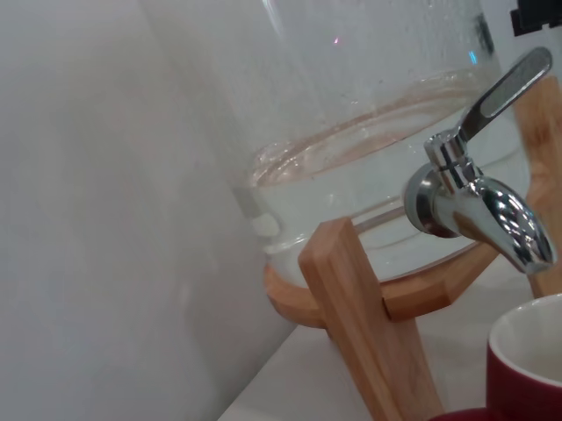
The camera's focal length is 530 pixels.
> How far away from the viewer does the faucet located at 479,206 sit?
~0.195 m
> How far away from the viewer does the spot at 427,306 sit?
~0.225 m
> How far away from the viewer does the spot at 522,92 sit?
~0.194 m
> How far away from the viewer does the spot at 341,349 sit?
~0.218 m
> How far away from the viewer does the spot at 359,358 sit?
~0.214 m
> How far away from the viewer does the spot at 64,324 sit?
~0.315 m
